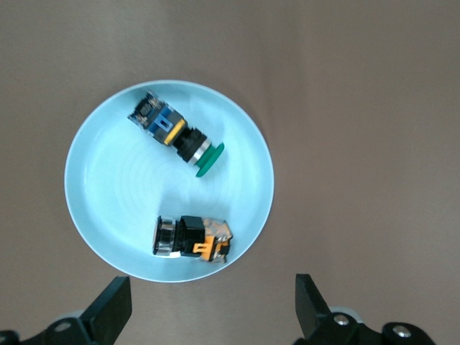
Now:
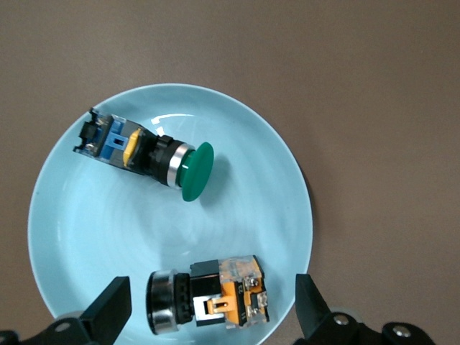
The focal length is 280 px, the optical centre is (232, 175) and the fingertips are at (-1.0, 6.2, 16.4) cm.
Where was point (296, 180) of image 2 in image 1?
[268, 183]
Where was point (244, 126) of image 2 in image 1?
[247, 136]
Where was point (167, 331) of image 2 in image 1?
[162, 255]
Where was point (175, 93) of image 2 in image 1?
[208, 95]
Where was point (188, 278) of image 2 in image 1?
[184, 226]
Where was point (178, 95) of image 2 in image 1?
[210, 97]
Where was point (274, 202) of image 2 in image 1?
[248, 191]
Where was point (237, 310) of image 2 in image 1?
[210, 253]
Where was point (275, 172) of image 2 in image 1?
[256, 173]
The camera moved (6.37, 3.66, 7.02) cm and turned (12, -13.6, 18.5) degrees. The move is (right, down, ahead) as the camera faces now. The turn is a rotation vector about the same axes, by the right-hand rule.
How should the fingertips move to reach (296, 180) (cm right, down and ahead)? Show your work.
Match in image 1: (268, 183)
Lens distortion: small
Corrected for the turn = (268, 183) rotated by (-12, 13.6, -18.5) degrees = (351, 220)
Shift in x = 351 - 296 = 55 px
Pixels from centre = 351 - 232 = 119 px
Depth = (focal length * move right - pixels from centre * move ahead) / shift = (280 * 6.37 - 119 * 7.02) / 55 = (1783.6 - 835.38) / 55 = 948.22 / 55 = 17.2 cm
Right of the camera = (x - centre x) * depth / focal length = (296 - 232) * 17.2 / 280 = 3.9 cm
Down from the camera = (y - centre y) * depth / focal length = (180 - 175) * 17.2 / 280 = 0.3 cm
Offset = (right, down, depth) - fingertips = (3.9, 0.3, 17.2) - (-1.0, 6.2, 16.4) = (4.9, -5.9, 0.8) cm
Between the fingers? no
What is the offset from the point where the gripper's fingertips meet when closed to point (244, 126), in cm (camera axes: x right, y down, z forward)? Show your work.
Match in image 1: (247, 136)
Lens distortion: small
Corrected for the turn = (247, 136) rotated by (-12, 13.6, -18.5) degrees = (310, 180)
Shift in x = 310 - 244 = 66 px
Pixels from centre = 310 - 232 = 78 px
Depth = (focal length * move right - pixels from centre * move ahead) / shift = (280 * 6.37 - 78 * 7.02) / 66 = (1783.6 - 547.56) / 66 = 1236.04 / 66 = 18.7 cm
Right of the camera = (x - centre x) * depth / focal length = (244 - 232) * 18.7 / 280 = 0.8 cm
Down from the camera = (y - centre y) * depth / focal length = (126 - 175) * 18.7 / 280 = -3.3 cm
Offset = (right, down, depth) - fingertips = (0.8, -3.3, 18.7) - (-1.0, 6.2, 16.4) = (1.8, -9.5, 2.3) cm
Between the fingers? no
